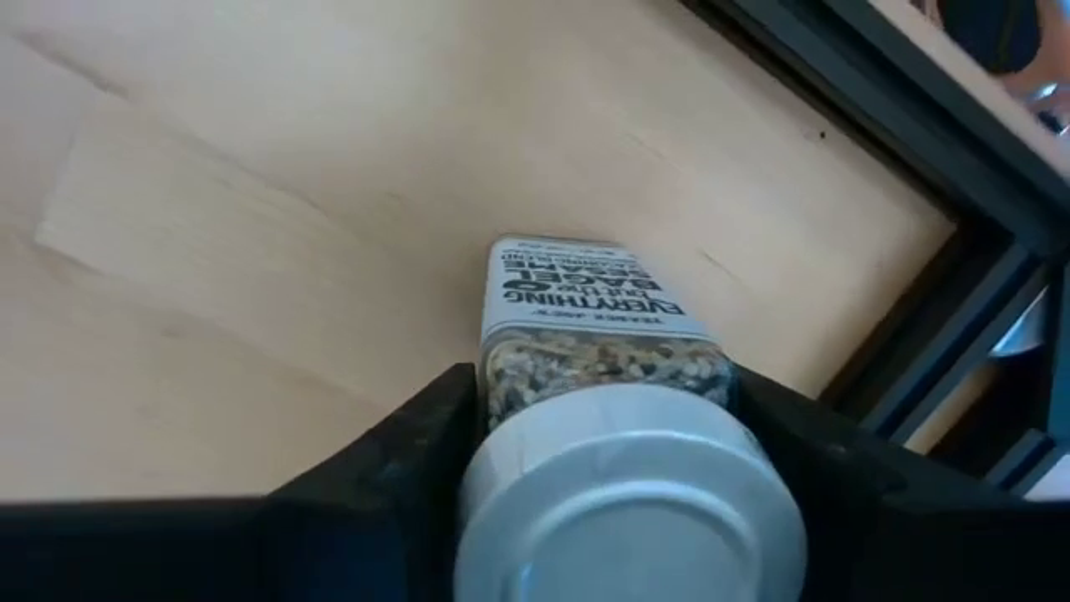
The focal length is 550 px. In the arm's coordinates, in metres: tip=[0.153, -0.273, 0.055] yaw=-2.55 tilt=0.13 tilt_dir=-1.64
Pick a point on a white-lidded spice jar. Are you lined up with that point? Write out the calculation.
White-lidded spice jar: at (629, 504)
Going straight down, the gripper lands at: (587, 396)
Gap right in the picture ≈ -0.003 m
Gap up in the picture ≈ 0.008 m (measured in the arm's xy plane; from this camera angle, the point appears below the landing spot)
Picture right, in the arm's axes = (cos(yaw), sin(yaw)) = (cos(-2.55), sin(-2.55)) = (-0.830, -0.558)
Picture up, in the arm's axes = (-sin(yaw), cos(yaw)) = (0.558, -0.830)
Move = gap right × picture right + gap up × picture up = -0.003 × (-0.830, -0.558) + 0.008 × (0.558, -0.830) = (0.007, -0.005) m
Goal = tip + move = (0.153, -0.273) + (0.007, -0.005) = (0.160, -0.278) m
Length of the move = √(0.007² + (-0.005)²) = 0.009 m
Lined up (within 0.02 m)? 0.009 < 0.02, so yes
